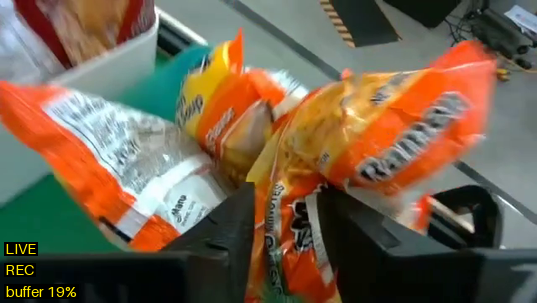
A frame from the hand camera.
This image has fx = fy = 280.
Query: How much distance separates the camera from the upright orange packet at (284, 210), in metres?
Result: Roughly 0.094 m.
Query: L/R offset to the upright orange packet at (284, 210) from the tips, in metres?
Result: Left by 0.004 m.
